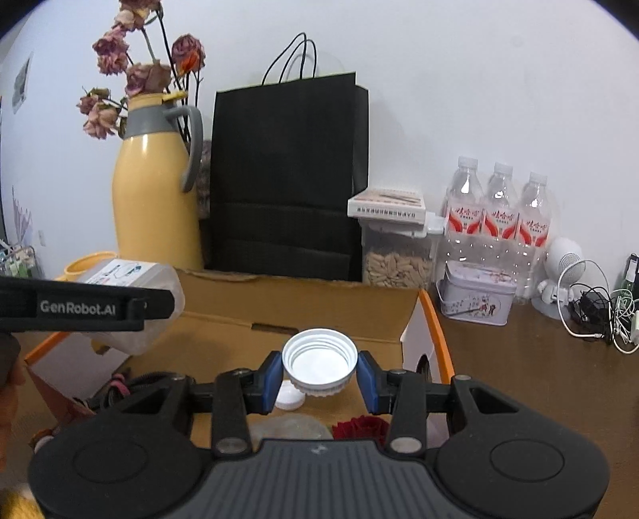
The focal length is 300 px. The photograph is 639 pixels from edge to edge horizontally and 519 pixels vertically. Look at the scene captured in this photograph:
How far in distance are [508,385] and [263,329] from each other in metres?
0.283

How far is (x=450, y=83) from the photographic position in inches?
14.40

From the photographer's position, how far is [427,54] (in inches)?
13.99

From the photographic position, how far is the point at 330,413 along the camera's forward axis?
23.5cm

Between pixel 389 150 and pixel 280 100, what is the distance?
0.196 m

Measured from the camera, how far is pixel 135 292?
0.362 ft

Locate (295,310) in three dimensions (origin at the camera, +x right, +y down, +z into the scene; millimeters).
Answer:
(-27, 25, 332)

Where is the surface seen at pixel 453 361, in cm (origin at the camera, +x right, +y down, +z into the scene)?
(14.8, 8.1, 29.8)

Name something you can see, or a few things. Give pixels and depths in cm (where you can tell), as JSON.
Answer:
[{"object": "tin", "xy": [475, 300], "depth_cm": 35.9}, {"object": "cotton-bud box", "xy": [133, 339]}, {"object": "white screw lid", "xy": [320, 359], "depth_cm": 14.2}, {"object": "small white cap", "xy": [290, 399], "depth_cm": 23.3}, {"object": "red flower", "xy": [360, 427], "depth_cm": 18.2}]

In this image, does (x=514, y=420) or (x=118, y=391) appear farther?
(x=118, y=391)

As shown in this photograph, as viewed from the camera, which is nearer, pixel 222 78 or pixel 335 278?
pixel 335 278

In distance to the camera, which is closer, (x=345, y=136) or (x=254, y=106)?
(x=345, y=136)

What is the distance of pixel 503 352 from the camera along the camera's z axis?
0.306 metres

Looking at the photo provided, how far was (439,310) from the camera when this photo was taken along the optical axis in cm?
40.1

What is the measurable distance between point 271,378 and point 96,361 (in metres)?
0.238

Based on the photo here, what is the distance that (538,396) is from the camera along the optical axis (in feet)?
0.762

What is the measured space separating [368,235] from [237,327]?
0.207 meters

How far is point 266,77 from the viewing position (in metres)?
0.453
